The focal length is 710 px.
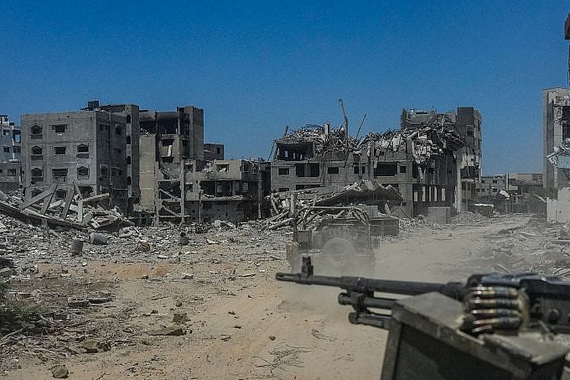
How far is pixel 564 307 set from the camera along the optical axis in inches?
129

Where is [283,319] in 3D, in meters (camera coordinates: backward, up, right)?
(-13.68, -2.52, -0.02)

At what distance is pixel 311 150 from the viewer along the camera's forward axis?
176ft

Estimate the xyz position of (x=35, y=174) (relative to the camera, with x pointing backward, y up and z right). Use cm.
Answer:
(-5446, 100, -1837)

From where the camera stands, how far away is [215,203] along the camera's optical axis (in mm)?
51670

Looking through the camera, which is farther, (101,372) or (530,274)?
(101,372)

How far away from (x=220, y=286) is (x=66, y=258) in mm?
9296

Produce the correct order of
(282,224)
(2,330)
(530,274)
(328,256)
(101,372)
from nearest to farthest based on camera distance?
(530,274) → (101,372) → (2,330) → (328,256) → (282,224)

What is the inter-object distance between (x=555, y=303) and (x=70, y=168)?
52.9 meters

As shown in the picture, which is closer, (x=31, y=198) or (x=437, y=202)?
(x=31, y=198)

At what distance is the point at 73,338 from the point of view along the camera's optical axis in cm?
1205

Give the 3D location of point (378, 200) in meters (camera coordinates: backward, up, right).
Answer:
(-31.14, -0.46, 4.16)

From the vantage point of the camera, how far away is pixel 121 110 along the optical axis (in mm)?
58760

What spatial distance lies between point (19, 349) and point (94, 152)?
141 ft

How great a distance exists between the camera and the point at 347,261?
17.5 m

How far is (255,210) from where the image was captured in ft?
171

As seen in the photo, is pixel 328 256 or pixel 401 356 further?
pixel 328 256

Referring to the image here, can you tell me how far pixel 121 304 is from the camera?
15.8 meters

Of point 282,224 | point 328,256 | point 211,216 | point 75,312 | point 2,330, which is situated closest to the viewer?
point 2,330

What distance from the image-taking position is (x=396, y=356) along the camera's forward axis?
2.93 metres

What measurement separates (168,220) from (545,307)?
5018 cm

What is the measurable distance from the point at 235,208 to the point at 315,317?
37.9 m

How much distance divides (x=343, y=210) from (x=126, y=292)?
20.9ft
